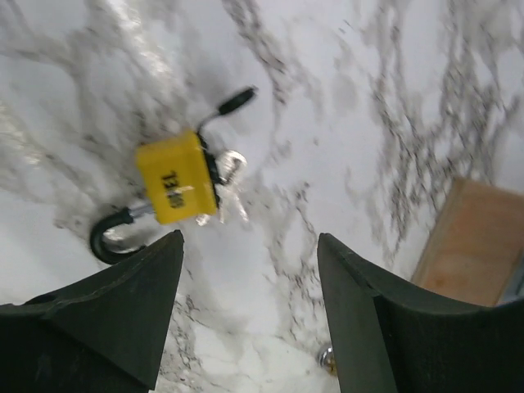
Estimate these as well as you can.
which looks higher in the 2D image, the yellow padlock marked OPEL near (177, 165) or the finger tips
the yellow padlock marked OPEL near (177, 165)
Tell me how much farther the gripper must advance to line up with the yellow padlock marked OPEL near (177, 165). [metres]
0.04 metres
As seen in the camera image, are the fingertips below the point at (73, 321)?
no
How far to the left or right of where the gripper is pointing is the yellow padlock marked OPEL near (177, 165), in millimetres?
left by 39 millimetres
